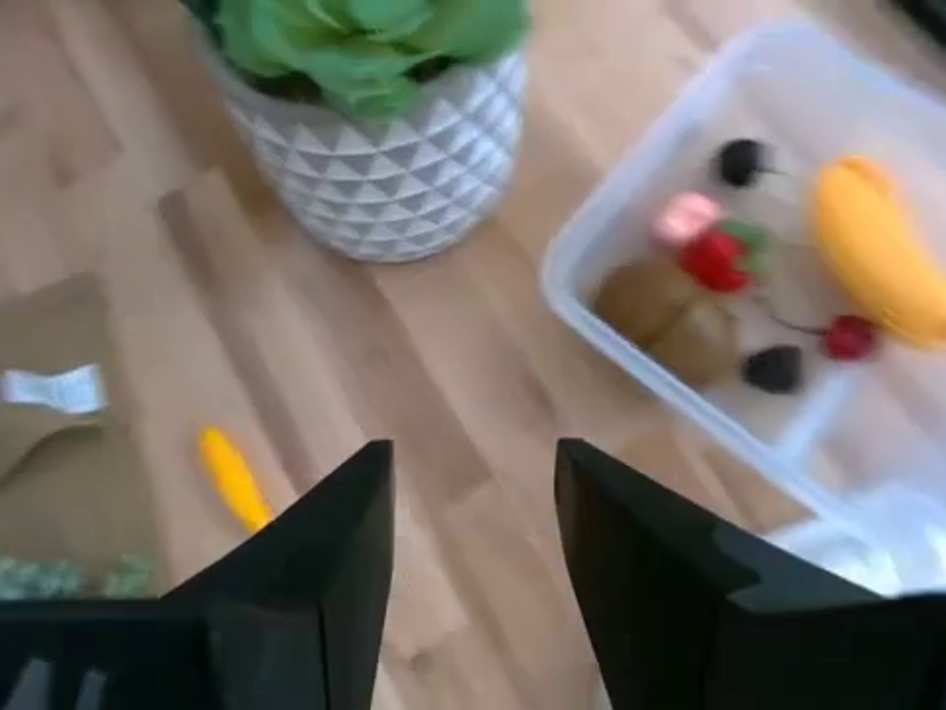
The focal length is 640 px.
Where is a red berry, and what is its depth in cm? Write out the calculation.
Location: (850, 342)
Edge pixels: (824, 338), (876, 338)
Size in pixels = 876 - 824 = 52 px
Actual size ≈ 2.3 cm
Distance from the camera = focal length · actual size / size in pixels = 640 · 2.3 / 52 = 28.3 cm
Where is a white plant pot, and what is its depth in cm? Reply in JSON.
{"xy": [391, 186], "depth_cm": 25.7}
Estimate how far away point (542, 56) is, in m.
0.359
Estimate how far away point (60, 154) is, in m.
0.375
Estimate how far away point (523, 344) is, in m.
0.319
